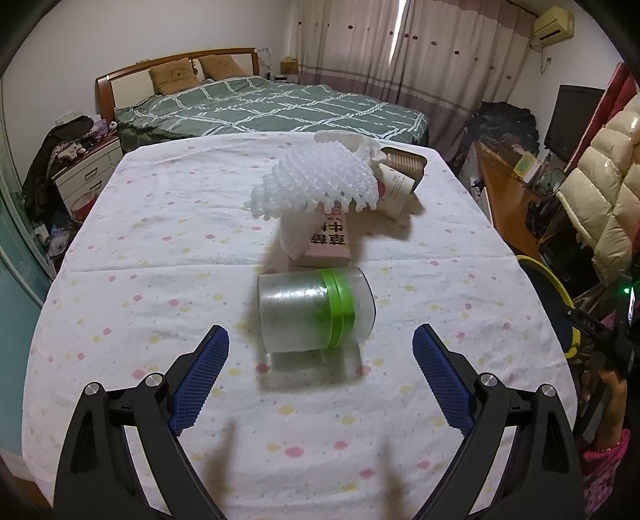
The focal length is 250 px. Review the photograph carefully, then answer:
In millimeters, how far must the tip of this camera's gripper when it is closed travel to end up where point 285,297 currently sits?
28

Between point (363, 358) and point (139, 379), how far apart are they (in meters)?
0.171

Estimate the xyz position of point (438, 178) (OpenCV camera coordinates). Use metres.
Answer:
(0.217, -0.154, 0.388)

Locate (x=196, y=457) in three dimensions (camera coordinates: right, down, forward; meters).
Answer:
(-0.077, 0.123, 0.106)

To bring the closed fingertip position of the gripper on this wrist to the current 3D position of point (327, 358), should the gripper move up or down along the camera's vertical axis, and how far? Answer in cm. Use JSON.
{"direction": "down", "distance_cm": 3.3}

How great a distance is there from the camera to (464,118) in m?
2.068

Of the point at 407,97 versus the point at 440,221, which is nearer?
the point at 440,221

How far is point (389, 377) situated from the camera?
16.1 cm

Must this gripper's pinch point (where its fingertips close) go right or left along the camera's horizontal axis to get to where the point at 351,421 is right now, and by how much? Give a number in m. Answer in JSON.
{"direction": "right", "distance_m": 0.022}

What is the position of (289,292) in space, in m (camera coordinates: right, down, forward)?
(-0.017, 0.017, 0.147)

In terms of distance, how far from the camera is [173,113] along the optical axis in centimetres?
120.1

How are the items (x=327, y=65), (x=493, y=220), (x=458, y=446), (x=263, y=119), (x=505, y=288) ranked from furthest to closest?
(x=327, y=65)
(x=263, y=119)
(x=493, y=220)
(x=505, y=288)
(x=458, y=446)

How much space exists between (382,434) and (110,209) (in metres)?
0.407

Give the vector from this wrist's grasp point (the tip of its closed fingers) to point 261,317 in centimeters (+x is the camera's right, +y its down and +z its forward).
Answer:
(-3.3, -0.4, 0.9)

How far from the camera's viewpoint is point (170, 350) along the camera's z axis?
0.152 metres

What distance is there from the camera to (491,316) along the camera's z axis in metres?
0.205

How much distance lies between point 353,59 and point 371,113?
5.561ft

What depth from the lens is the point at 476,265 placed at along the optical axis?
0.834 feet

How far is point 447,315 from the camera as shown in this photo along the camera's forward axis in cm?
20.3

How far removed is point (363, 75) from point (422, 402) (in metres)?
3.258

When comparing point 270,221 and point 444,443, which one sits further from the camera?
point 270,221

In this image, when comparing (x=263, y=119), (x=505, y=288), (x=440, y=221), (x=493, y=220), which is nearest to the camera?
(x=505, y=288)

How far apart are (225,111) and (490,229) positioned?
1.453 meters

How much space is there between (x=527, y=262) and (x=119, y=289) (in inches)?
25.44

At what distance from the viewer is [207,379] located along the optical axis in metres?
0.084

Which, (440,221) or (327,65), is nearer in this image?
(440,221)

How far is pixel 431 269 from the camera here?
0.787ft
